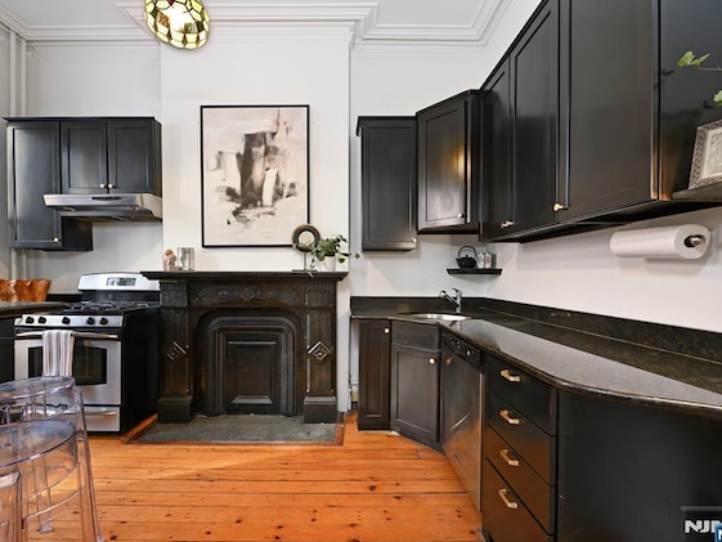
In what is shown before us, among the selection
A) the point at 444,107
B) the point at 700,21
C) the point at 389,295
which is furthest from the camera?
the point at 389,295

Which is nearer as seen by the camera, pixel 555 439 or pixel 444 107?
pixel 555 439

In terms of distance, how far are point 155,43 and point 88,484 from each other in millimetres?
3783

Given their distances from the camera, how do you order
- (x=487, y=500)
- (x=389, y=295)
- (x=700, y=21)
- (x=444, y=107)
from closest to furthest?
(x=700, y=21)
(x=487, y=500)
(x=444, y=107)
(x=389, y=295)

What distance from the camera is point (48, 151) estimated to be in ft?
9.99

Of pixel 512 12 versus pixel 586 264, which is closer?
pixel 586 264

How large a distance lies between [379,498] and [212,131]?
3.19 m

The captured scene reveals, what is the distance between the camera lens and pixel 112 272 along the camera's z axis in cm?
334

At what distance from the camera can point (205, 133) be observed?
3.13 meters

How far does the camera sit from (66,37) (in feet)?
10.8

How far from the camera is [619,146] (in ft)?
4.32

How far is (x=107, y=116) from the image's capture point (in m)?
3.22

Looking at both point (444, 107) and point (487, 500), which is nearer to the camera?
point (487, 500)

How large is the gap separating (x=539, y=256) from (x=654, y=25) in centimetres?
150

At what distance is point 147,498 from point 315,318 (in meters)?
1.62

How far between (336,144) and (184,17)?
5.19 ft

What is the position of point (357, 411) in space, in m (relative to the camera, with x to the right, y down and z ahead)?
(-0.04, 1.26, 3.11)

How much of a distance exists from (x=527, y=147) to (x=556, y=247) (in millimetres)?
689

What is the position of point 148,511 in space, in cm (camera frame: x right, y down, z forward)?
(-118, 133, 188)

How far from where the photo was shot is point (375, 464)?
2.36 meters

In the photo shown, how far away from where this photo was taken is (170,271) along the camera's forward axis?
117 inches

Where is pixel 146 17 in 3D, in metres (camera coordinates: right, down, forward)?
(-1.78, -2.10, 2.81)

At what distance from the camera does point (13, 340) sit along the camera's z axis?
2795 millimetres
